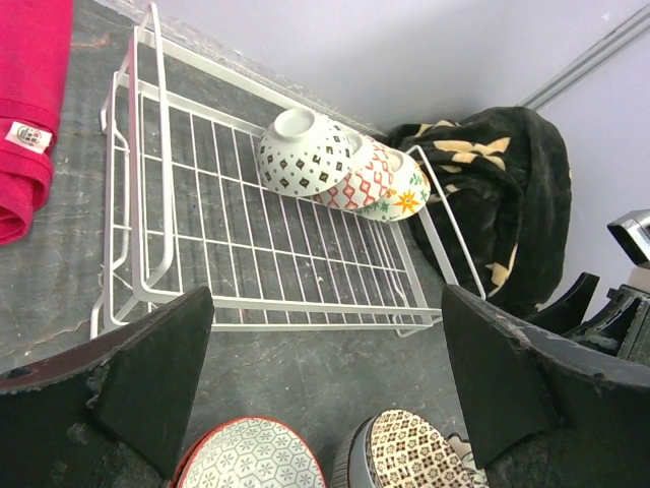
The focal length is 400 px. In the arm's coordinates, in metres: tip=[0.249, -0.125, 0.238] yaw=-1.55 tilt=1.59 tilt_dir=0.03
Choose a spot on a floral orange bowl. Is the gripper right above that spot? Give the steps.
Floral orange bowl: pixel (409, 192)
Spot straight below the gripper: (121, 432)
Error right in the picture ≈ 0.235 m
Error up in the picture ≈ 0.316 m
Picture right, in the arm's axes = (cos(yaw), sin(yaw)) = (cos(-1.55), sin(-1.55)) = (0.021, -1.000)
Picture up, in the arm's axes = (-sin(yaw), cos(yaw)) = (1.000, 0.021)
Move = error right * picture right + error up * picture up = 0.235 * (0.021, -1.000) + 0.316 * (1.000, 0.021) = (0.321, -0.228) m
New position = tip + move = (0.249, -0.125) + (0.321, -0.228) = (0.570, -0.353) m
Distance to move = sqrt(0.321^2 + (-0.228)^2) = 0.394 m
Lined up (within 0.02 m)? 0.394 >= 0.02, so no
